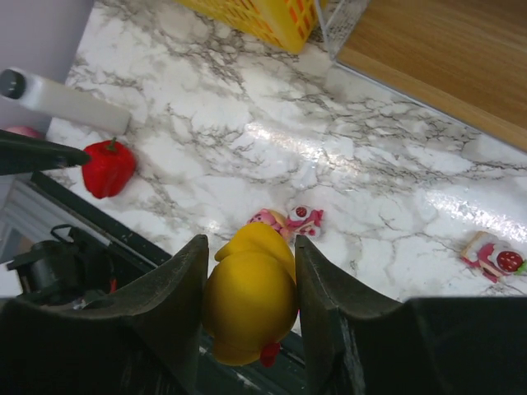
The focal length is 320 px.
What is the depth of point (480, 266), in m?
0.35
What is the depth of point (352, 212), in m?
0.43
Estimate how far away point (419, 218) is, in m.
0.40
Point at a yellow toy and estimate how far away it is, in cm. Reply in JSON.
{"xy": [249, 299], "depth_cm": 11.4}
